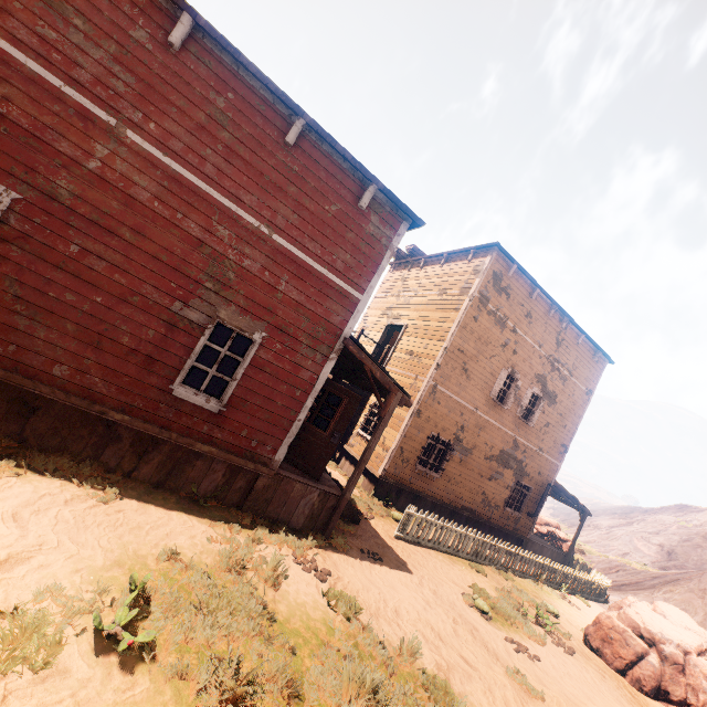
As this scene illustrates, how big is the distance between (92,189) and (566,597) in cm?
1989

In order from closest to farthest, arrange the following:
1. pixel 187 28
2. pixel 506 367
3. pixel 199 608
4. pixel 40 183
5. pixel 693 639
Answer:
pixel 199 608
pixel 40 183
pixel 187 28
pixel 693 639
pixel 506 367

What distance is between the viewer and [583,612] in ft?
44.3

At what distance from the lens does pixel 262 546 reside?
20.3 ft

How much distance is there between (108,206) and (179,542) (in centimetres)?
521

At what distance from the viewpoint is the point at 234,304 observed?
648 centimetres

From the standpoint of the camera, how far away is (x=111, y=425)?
19.6 feet

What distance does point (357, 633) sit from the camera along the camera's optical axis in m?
5.23

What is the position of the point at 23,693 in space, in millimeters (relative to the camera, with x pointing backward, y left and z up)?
(-2535, 2365, -2436)

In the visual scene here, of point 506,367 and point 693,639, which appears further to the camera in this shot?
point 506,367

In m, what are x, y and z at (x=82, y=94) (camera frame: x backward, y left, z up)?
(-5.18, 3.97, 3.79)

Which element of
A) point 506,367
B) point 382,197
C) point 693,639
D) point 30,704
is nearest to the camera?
point 30,704

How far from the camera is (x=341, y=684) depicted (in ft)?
13.4

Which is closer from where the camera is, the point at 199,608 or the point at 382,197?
the point at 199,608

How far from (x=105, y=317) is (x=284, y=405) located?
3384mm

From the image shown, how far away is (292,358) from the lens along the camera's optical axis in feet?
23.2

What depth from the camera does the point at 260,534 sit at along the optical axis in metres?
6.34

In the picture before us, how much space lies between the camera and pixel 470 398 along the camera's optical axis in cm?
1475

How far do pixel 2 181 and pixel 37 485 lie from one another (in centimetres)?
423

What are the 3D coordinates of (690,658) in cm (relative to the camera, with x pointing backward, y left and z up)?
(-904, -863, -781)

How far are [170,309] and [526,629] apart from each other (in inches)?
417

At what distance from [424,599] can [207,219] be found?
8.67 m

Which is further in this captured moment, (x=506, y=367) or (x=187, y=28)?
(x=506, y=367)
